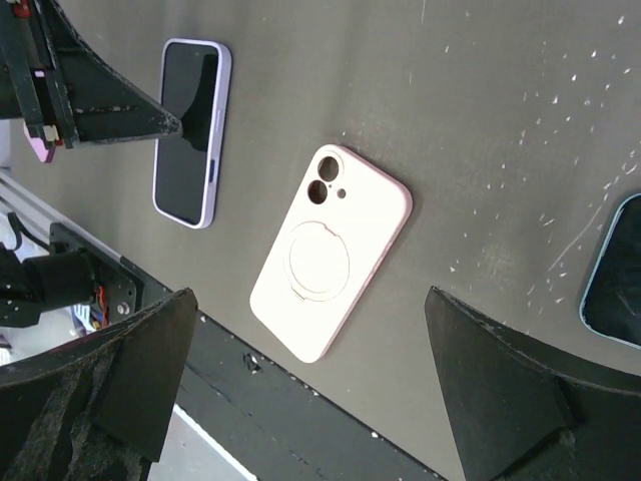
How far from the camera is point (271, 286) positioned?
0.984 feet

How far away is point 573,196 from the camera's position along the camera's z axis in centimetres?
19.4

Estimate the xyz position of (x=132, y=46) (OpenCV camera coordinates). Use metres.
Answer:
(-0.180, -0.189, 0.372)

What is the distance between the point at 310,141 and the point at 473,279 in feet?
0.46

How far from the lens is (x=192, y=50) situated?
31.1 centimetres

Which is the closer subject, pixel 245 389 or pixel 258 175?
pixel 258 175

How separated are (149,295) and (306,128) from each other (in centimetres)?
25.9

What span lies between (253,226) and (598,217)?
228 mm

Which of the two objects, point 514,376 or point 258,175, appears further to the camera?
point 258,175

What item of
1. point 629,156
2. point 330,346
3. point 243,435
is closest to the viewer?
point 629,156

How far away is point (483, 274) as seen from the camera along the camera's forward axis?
223 millimetres

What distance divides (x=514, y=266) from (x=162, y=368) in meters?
0.18

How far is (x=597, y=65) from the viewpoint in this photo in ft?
0.59

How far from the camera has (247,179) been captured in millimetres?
313

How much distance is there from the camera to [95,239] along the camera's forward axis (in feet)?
1.52

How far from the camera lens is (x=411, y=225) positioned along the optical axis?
243mm

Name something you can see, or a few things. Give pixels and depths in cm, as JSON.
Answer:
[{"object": "pink case", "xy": [310, 302], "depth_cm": 28.0}]

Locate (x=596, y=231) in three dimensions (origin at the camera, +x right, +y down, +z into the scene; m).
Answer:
(0.135, -0.006, 0.190)
